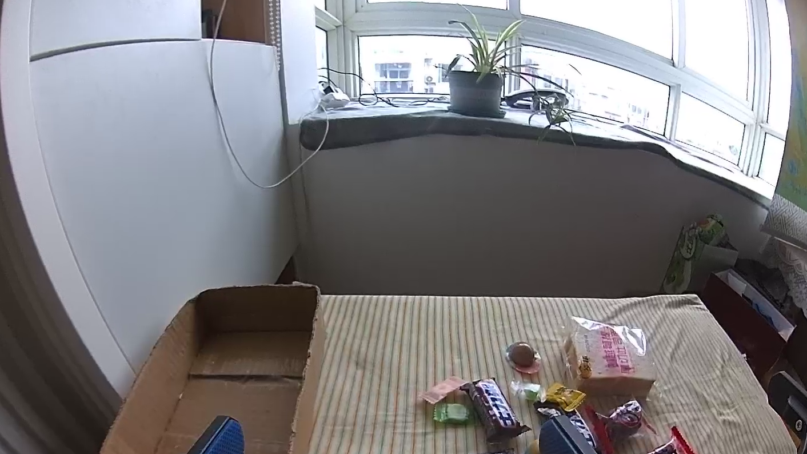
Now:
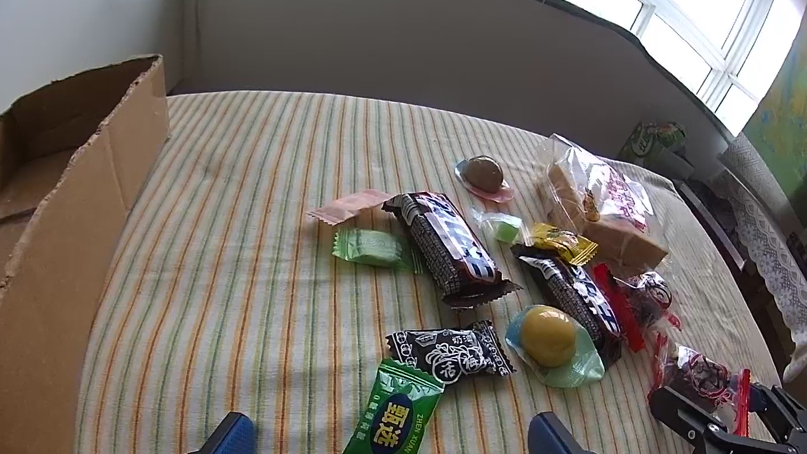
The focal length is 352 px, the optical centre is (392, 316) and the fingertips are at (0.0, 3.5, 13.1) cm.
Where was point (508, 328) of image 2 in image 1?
[526, 450]
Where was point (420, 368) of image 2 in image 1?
out of view
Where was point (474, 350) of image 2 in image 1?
out of view
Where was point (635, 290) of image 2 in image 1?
[609, 419]
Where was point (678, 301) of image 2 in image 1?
[671, 411]
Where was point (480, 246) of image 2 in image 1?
[509, 409]
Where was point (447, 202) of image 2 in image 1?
[494, 384]
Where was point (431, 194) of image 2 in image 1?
[485, 380]
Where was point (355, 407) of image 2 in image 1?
out of view
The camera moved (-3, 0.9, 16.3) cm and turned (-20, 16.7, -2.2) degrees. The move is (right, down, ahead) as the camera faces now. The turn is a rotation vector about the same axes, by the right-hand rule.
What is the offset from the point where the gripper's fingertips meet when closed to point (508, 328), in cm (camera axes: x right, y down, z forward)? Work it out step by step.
Same point in image 1: (526, 450)
Lens distortion: too large to triangulate
Estimated depth ≈ 16.2 cm
Right of the camera ≈ 5.6 cm
Down from the camera ≈ 0.6 cm
Offset = (right, down, depth) - fingertips = (5.6, 0.6, 16.2) - (0.0, 3.5, 13.1) = (5.6, -2.9, 3.1) cm
Would the fingertips close on that exact spot? no
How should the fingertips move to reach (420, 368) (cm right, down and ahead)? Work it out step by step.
Same point in image 1: out of view, so can't triangulate
Estimated depth ≈ 13.4 cm
Right of the camera = (x - centre x) * depth / focal length = (420 - 392) * 13.4 / 352 = 1.1 cm
Down from the camera = (y - centre y) * depth / focal length = (368 - 316) * 13.4 / 352 = 2.0 cm
Offset = (right, down, depth) - fingertips = (1.1, 2.0, 13.4) - (0.0, 3.5, 13.1) = (1.1, -1.5, 0.3) cm
Would the fingertips close on that exact spot? maybe
